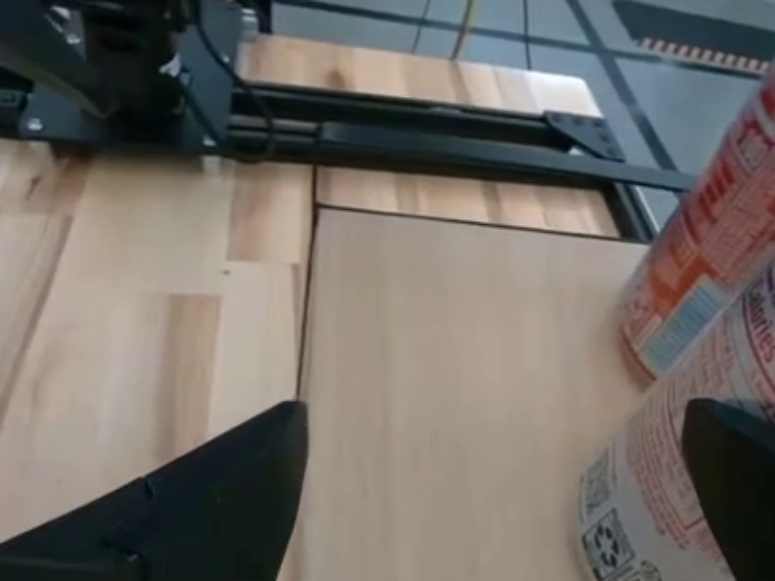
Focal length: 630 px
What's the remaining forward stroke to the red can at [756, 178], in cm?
5.9 centimeters
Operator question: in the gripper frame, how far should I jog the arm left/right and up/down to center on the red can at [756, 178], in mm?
65 millimeters right, then 33 millimeters up
